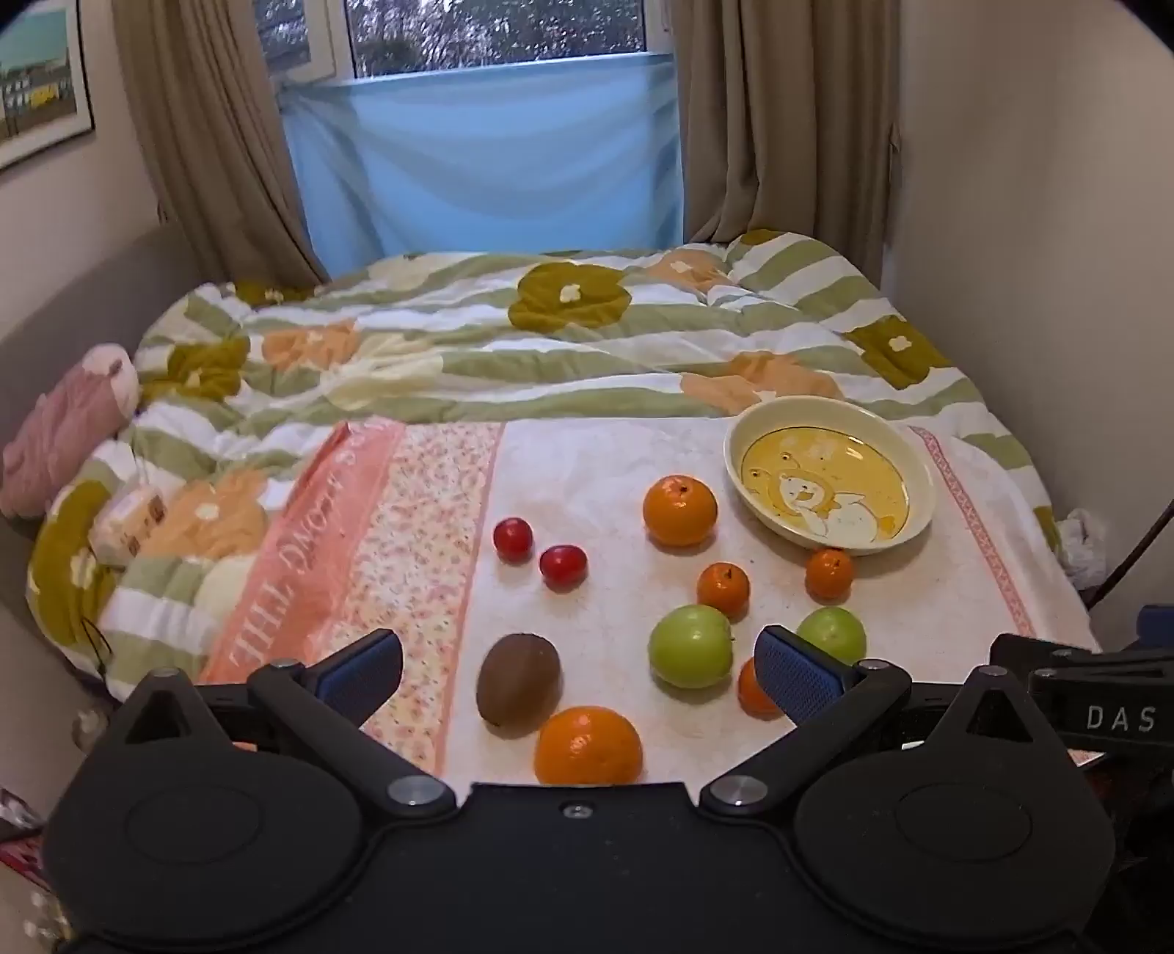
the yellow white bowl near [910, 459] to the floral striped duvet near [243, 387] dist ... 44.7 in
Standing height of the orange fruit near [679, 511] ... 1.6 in
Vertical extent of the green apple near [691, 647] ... 1.8 in
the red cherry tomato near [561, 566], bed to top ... 0.8 in
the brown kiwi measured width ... 2.1 in
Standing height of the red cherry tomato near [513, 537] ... 0.9 in
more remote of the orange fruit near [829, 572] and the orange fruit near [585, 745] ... the orange fruit near [829, 572]
